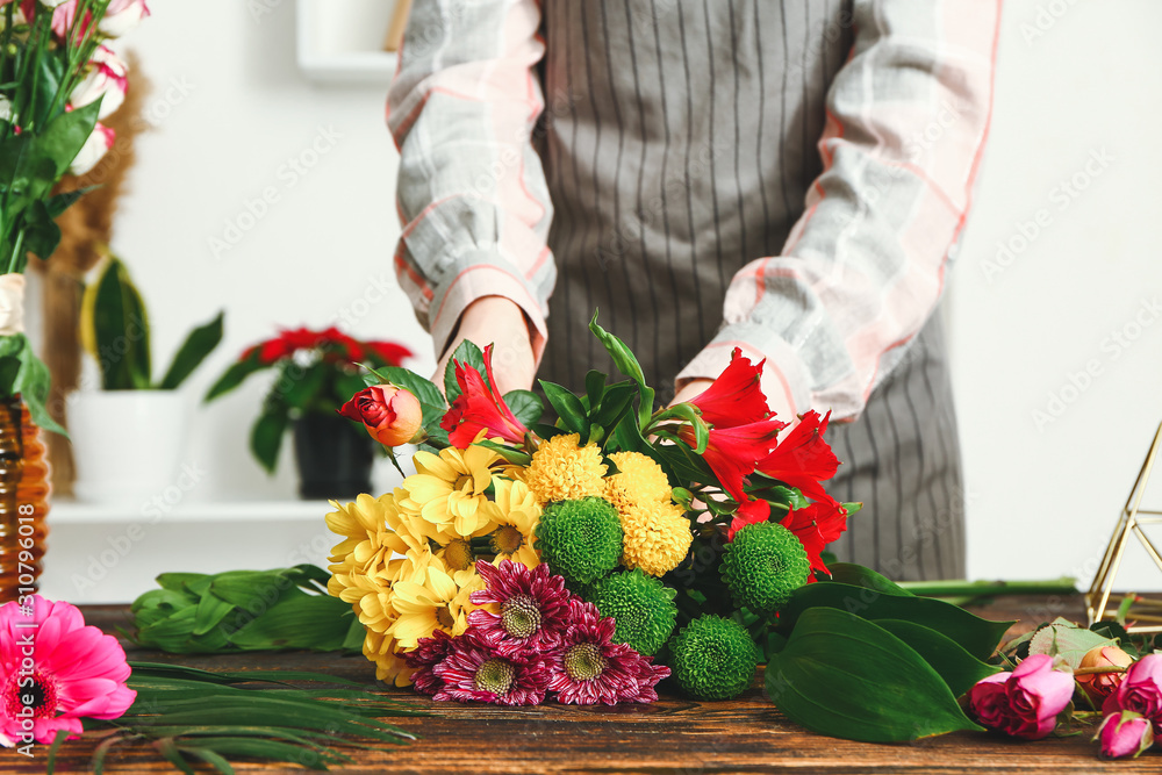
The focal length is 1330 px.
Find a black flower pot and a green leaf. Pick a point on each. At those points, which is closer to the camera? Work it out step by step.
Black flower pot: pixel (331, 457), depth ≈ 157.9 cm
Green leaf: pixel (897, 609), depth ≈ 75.2 cm
Compare the depths: 75.2 < 157.9
Closer to the camera: green leaf
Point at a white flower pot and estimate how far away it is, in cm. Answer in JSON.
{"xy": [127, 443], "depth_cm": 155.1}
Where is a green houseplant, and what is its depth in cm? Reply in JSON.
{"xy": [129, 394], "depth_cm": 155.0}
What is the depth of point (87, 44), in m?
0.85
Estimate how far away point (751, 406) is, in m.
0.76
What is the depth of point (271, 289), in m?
1.68
